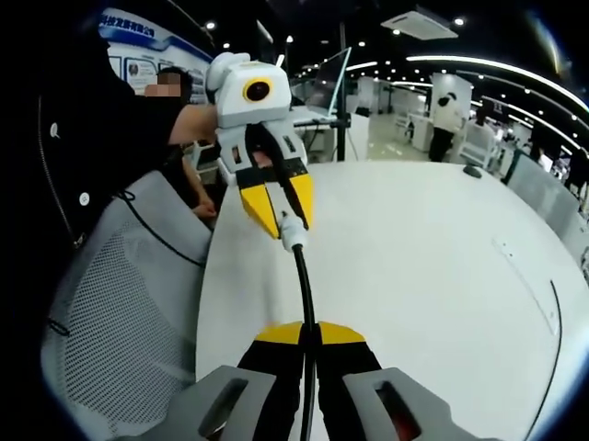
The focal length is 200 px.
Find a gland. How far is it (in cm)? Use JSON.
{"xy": [294, 231], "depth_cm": 15.2}
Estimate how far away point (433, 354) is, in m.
0.151
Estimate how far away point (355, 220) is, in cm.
35.6
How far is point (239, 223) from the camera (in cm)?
36.6
